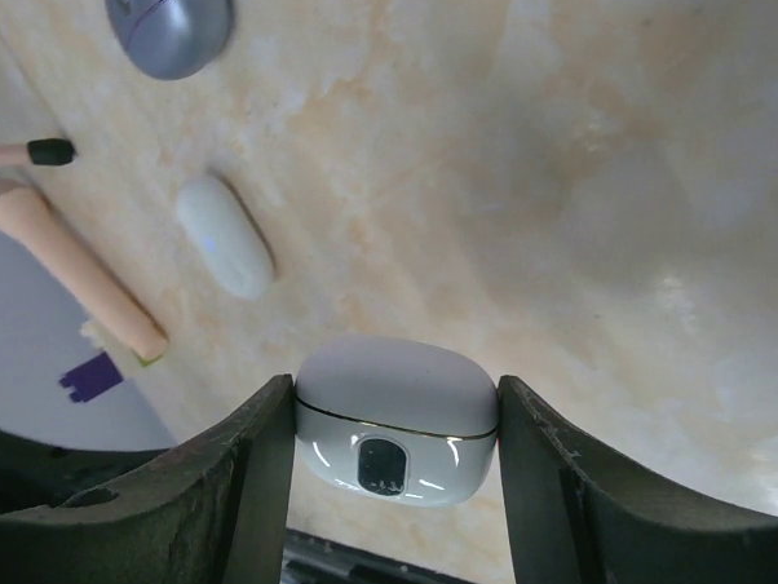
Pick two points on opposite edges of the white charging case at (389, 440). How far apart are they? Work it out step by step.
Physical size: about 4.0 cm
Edge pixels: (378, 497), (410, 341)
Apparent size = sqrt((410 - 378)^2 + (497 - 341)^2) = 159 px
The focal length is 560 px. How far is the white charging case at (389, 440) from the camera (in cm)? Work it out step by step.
Depth = focal length * physical size / apparent size = 560 * 4.0 / 159 = 14.1 cm
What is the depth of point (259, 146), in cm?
24.7
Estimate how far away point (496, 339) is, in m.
0.207
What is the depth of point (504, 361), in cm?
21.1
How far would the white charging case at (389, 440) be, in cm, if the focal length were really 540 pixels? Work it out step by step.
Depth = focal length * physical size / apparent size = 540 * 4.0 / 159 = 13.6 cm
